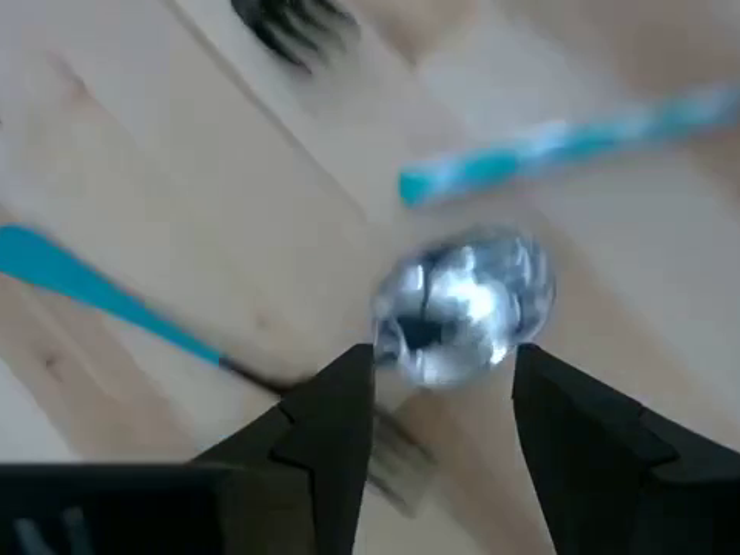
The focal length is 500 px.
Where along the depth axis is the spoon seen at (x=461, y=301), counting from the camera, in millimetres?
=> 141
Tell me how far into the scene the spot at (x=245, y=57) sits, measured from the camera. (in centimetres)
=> 17.1
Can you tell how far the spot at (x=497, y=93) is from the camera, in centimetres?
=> 15.6
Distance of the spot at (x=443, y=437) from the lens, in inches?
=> 6.3
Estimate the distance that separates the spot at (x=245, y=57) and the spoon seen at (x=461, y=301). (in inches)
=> 4.3
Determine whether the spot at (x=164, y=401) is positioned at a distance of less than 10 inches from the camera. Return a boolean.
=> true
